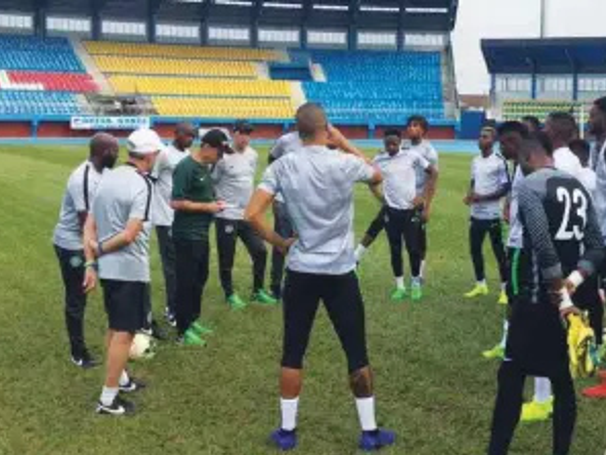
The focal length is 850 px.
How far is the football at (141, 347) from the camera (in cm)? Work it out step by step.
Opposite edges: (140, 332), (140, 358)
True size ≈ 24.8 cm
Apparent size = 358 − 332 = 26 px
Depth = focal length × true size / apparent size = 850 × 24.8 / 26 = 810.8 cm
